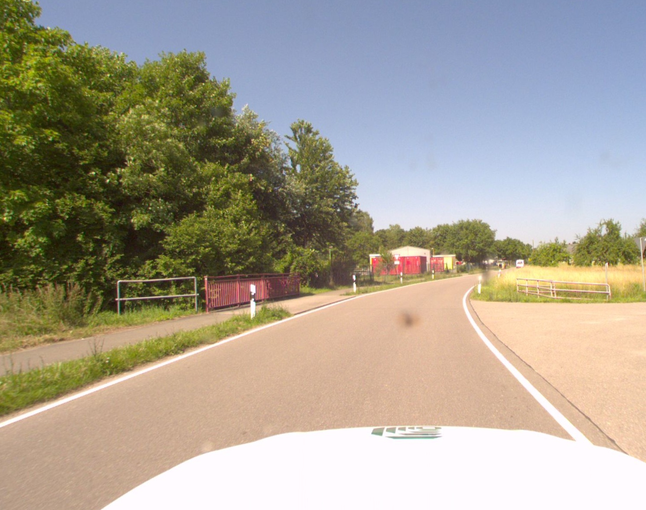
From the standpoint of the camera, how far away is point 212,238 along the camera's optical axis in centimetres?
1855

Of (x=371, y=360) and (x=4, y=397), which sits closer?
(x=4, y=397)

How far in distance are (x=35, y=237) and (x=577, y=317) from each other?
17714mm

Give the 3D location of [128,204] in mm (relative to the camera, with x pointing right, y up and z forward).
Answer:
(-7873, 2059, 19958)

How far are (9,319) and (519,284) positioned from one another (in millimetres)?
24736

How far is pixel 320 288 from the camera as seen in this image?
29.9 meters

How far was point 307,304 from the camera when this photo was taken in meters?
17.7

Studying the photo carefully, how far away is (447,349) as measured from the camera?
7516 mm

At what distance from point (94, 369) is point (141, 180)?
13058mm

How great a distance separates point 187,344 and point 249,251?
1039 centimetres

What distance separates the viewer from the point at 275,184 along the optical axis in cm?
3067

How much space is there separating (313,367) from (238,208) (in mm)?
14798

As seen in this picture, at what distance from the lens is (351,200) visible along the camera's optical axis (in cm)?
3276

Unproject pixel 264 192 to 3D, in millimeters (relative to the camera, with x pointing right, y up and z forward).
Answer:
(-3437, 3930, 28661)

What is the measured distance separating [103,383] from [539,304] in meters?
15.3

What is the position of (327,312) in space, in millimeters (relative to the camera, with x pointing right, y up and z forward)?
(278, -1941, 14712)

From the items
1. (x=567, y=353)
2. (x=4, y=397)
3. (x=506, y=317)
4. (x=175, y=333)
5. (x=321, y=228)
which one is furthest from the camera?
(x=321, y=228)

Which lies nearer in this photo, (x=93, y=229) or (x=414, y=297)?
(x=93, y=229)

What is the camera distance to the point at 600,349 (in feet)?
22.4

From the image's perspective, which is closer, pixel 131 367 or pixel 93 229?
pixel 131 367

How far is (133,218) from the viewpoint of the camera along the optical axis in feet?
58.8

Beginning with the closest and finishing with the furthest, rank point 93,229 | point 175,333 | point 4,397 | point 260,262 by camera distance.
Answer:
point 4,397 < point 175,333 < point 93,229 < point 260,262

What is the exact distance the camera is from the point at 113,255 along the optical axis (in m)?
18.1
